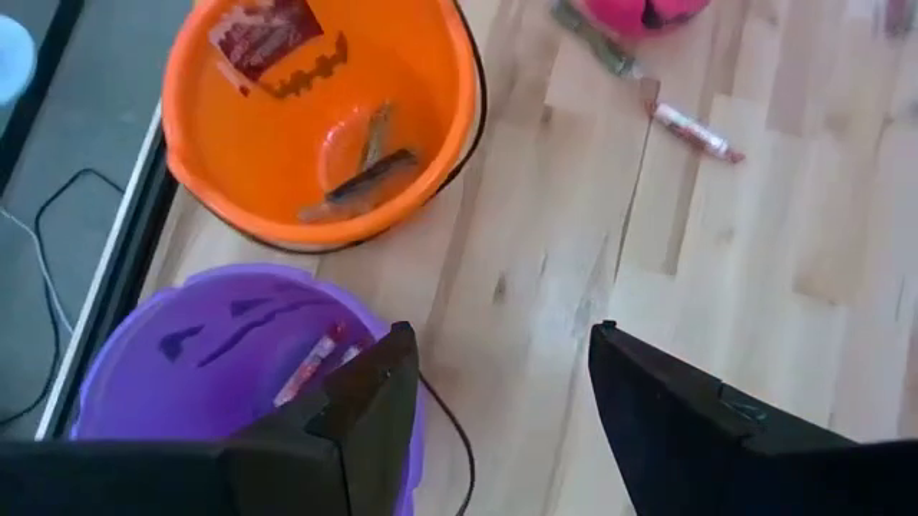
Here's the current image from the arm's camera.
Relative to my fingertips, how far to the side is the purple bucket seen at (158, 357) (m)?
0.183 meters to the left, approximately.
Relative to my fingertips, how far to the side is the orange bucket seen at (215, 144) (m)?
0.153 meters to the left, approximately.
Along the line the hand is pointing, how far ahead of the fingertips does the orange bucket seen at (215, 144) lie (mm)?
Around 176 millimeters forward.
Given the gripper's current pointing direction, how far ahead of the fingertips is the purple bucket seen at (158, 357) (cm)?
That'd be 12.9 centimeters.
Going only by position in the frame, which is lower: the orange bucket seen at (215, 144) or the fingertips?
In the frame, the fingertips appear lower than the orange bucket seen at (215, 144).
